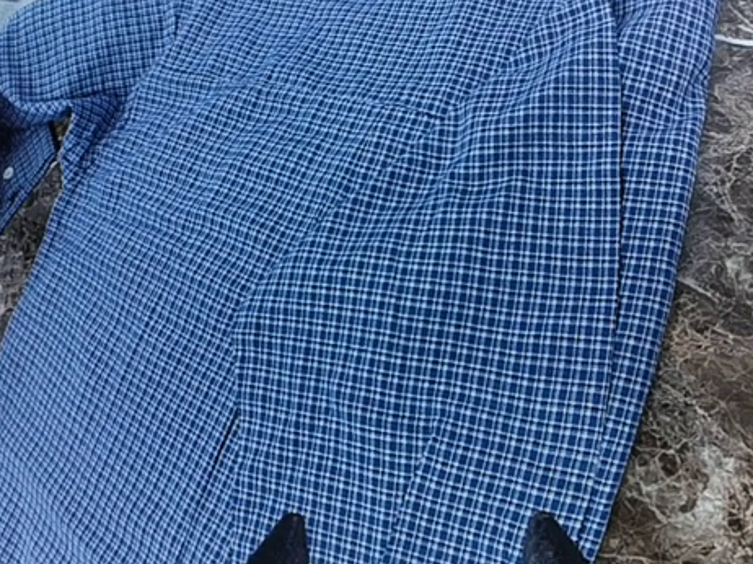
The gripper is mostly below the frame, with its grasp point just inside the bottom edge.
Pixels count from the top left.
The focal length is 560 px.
sideways move needed to align with the blue cloth seen at (x=351, y=286) (m)?
Roughly 0.031 m to the left.
How far should the end effector advance along its axis to be level with the blue cloth seen at (x=351, y=286) (m)?
0.170 m along the approach axis.
